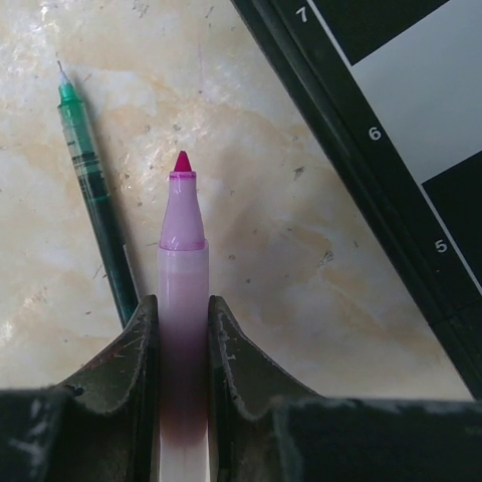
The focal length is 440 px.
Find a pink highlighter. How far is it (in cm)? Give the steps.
Pixel: (183, 246)
Endpoints: (159, 316), (207, 316)
Span in the image = 207 - 159 = 48 px
Real span ~ 1.3 cm
Distance from the camera = focal length * real span / span in the image = 440 * 1.3 / 48 = 11.9 cm
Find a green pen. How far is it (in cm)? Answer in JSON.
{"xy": [73, 115], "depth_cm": 14.6}
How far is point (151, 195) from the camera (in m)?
0.154
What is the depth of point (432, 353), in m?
0.145
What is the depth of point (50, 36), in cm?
14.8
